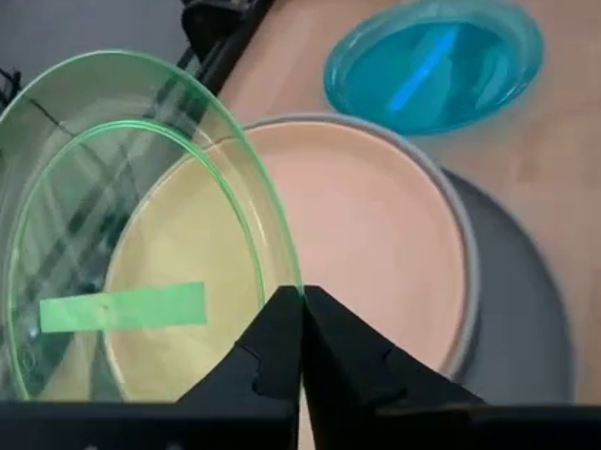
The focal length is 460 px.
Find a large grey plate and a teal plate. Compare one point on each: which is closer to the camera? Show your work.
Large grey plate: pixel (517, 370), depth ≈ 21.5 cm
Teal plate: pixel (437, 60), depth ≈ 35.6 cm
Compare the depths: 21.5 < 35.6
Closer to the camera: large grey plate
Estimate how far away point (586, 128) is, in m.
0.285
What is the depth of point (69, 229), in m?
0.140
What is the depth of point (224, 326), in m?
0.126
